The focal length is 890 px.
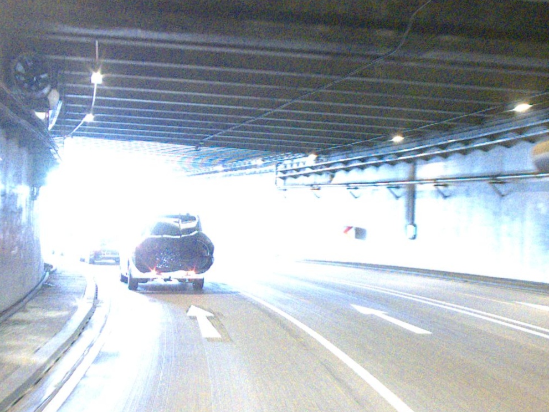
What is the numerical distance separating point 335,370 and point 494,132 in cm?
1891

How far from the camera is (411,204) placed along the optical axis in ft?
111

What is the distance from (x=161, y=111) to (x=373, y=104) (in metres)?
6.97

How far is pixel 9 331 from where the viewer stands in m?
12.3

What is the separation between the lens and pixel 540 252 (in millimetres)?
24872

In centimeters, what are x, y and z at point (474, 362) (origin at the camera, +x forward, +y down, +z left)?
(1028, 173, -232)

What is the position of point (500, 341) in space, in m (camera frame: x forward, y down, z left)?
(12.26, 1.78, -3.13)

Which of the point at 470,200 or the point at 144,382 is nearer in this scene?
the point at 144,382

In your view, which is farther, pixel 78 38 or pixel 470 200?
pixel 470 200

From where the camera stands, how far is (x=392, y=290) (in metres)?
21.9

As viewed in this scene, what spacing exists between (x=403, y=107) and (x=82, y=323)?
14.4m

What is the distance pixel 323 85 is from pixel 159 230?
5983 millimetres

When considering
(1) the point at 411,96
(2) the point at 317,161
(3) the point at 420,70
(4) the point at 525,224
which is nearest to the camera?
(3) the point at 420,70

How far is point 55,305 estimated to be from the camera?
1642 cm

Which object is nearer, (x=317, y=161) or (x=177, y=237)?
(x=177, y=237)

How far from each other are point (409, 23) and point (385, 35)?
68 cm

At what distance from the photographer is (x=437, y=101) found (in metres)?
26.1

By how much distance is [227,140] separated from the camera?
37.7 meters

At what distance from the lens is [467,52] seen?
17.7 m

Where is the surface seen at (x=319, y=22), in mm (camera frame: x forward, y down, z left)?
(17345, -3376, -877)

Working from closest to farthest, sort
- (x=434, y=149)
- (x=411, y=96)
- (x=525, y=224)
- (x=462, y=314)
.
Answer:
(x=462, y=314), (x=411, y=96), (x=525, y=224), (x=434, y=149)

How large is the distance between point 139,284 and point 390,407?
555 inches

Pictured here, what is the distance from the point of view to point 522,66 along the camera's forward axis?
1938cm
